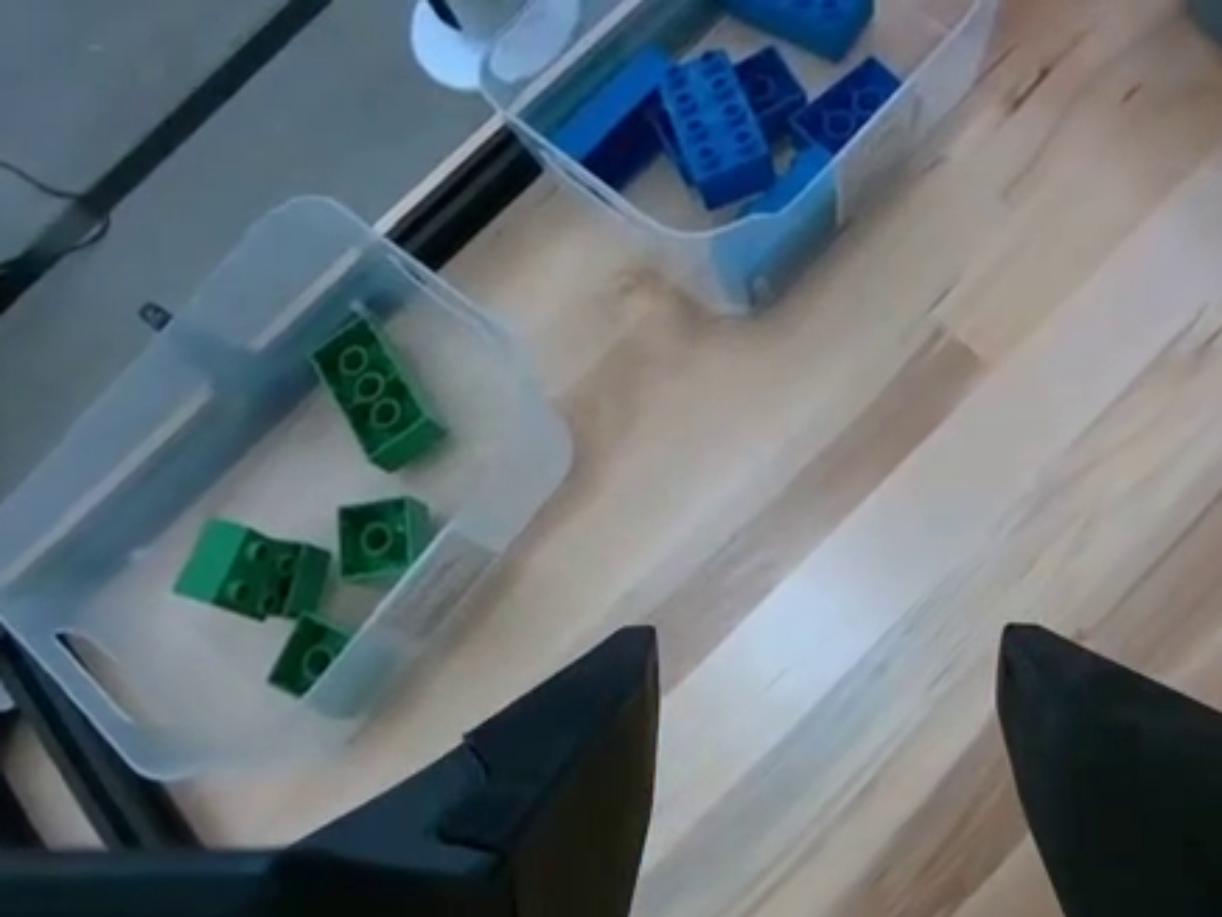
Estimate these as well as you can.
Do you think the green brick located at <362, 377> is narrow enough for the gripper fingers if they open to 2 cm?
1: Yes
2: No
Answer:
2
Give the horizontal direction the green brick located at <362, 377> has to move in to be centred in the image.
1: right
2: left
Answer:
1
